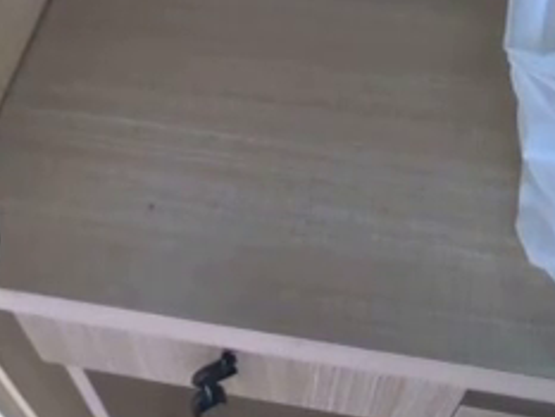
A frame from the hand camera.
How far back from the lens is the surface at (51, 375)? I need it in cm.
It's about 65.7 centimeters away.
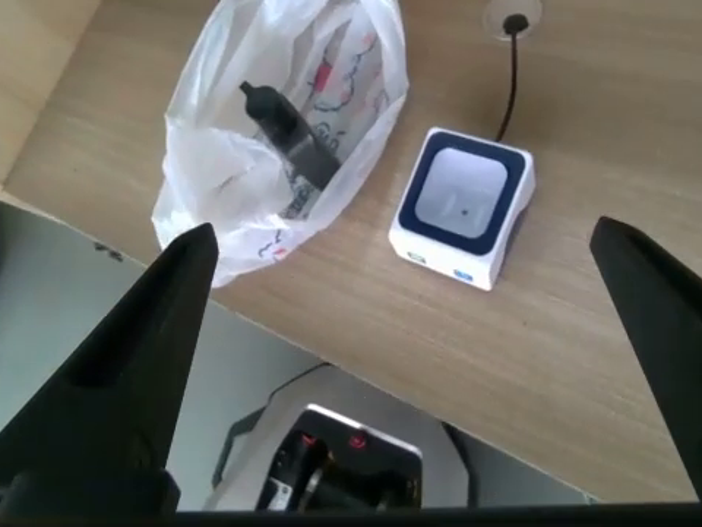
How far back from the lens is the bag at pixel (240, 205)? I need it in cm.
It's about 43.9 centimeters away.
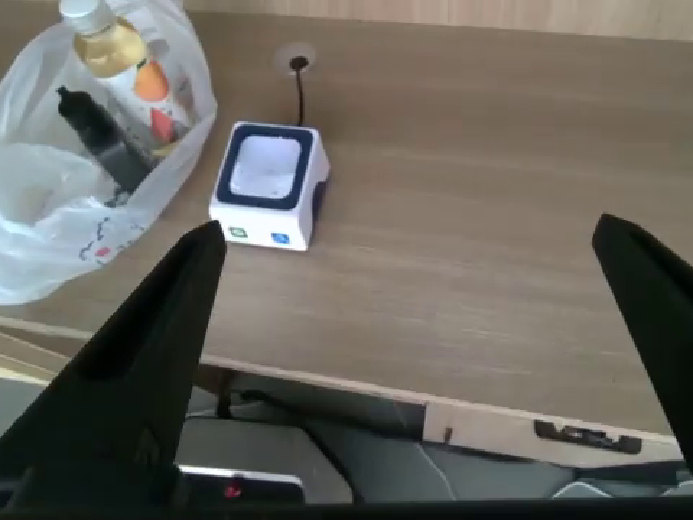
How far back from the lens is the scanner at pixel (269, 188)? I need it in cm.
It's about 46.3 centimeters away.
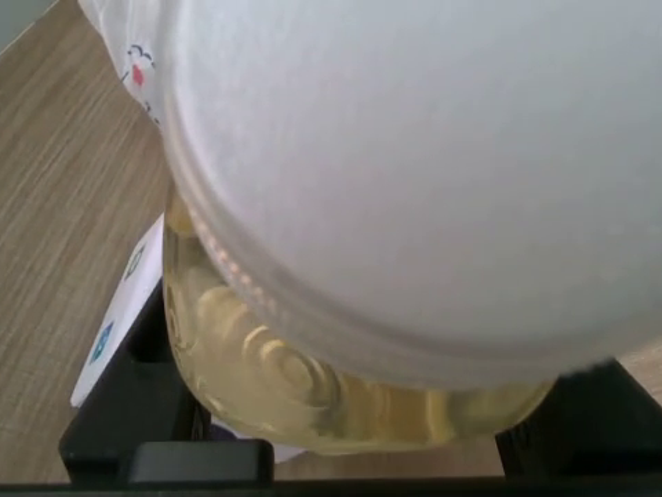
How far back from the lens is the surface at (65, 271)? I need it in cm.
It's about 22.0 centimeters away.
